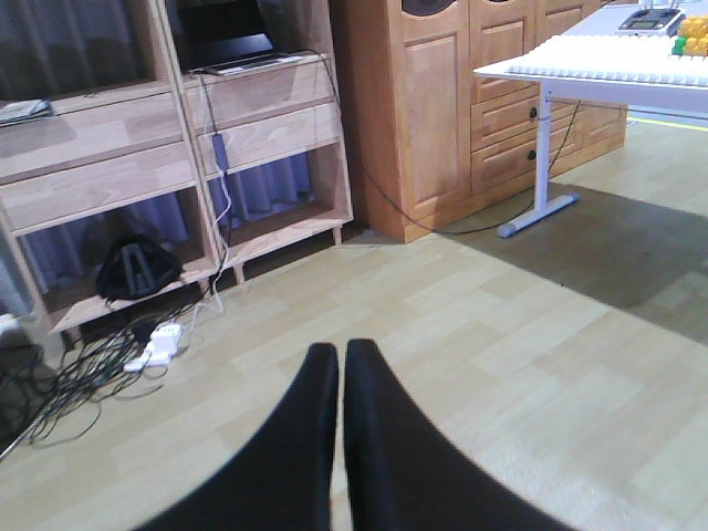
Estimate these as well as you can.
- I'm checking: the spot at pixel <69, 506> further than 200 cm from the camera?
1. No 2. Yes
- 1
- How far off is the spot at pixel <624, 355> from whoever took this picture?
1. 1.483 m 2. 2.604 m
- 1
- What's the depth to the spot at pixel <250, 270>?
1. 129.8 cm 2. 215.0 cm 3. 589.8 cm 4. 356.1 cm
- 2
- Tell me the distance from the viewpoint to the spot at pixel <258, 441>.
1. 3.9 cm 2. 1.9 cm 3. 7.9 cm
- 3
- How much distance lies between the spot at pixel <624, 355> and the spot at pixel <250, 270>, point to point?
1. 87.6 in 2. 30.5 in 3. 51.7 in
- 3
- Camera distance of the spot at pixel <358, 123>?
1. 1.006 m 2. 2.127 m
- 2
